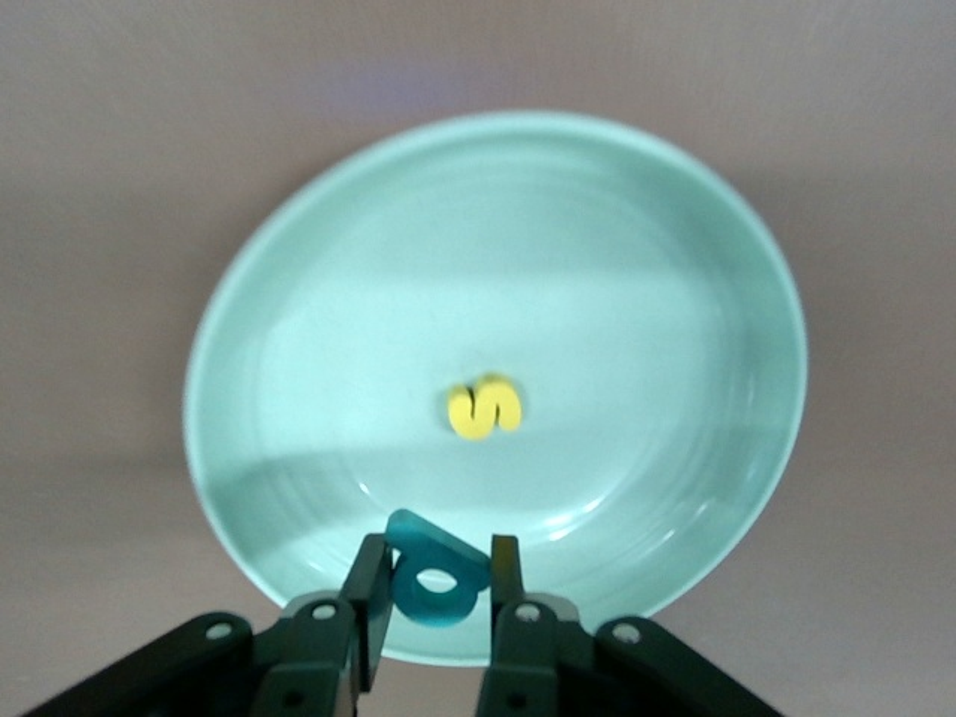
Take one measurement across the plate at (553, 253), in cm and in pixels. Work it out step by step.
True size ≈ 18.8 cm
Edges: (196, 340), (804, 390)
Size in the image = √((804 - 196)² + (390 - 340)²) = 610 px
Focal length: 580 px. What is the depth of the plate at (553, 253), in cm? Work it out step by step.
Depth = focal length × true size / size in the image = 580 × 18.8 / 610 = 17.9 cm
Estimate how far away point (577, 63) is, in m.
0.17
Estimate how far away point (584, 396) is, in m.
0.20
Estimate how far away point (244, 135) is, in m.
0.16
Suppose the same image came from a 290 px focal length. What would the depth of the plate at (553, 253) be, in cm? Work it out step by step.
Depth = focal length × true size / size in the image = 290 × 18.8 / 610 = 8.9 cm
